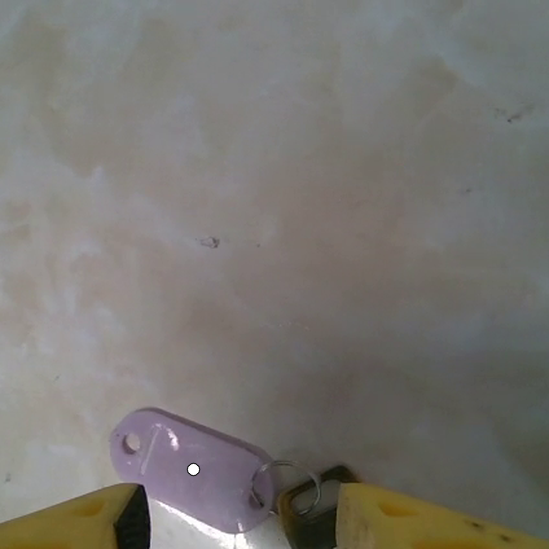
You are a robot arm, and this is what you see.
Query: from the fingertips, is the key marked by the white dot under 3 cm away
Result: No.
